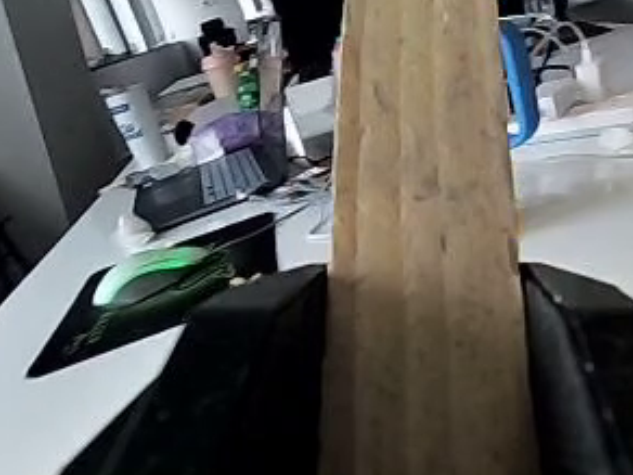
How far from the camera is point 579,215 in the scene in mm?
545

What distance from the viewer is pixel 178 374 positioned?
0.222 feet

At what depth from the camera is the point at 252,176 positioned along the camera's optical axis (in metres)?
1.064

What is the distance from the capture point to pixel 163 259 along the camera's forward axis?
2.532 feet

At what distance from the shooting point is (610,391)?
2.33 inches

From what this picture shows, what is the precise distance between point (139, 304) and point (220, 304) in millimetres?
679

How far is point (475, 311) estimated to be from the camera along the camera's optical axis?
3.39 inches

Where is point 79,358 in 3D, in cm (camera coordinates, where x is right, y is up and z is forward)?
(-21.7, -11.3, 65.4)

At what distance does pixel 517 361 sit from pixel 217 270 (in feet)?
2.212

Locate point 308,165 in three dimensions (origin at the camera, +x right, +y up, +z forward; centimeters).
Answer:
(-1.0, 11.2, 103.8)

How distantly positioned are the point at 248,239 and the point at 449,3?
2.326ft

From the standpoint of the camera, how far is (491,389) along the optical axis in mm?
81

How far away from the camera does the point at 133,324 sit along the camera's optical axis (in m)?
0.684

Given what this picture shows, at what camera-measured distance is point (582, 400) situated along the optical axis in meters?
0.061

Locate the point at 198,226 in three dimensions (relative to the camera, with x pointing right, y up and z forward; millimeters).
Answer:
(-159, 15, 939)

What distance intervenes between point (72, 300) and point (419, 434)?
2.674 ft
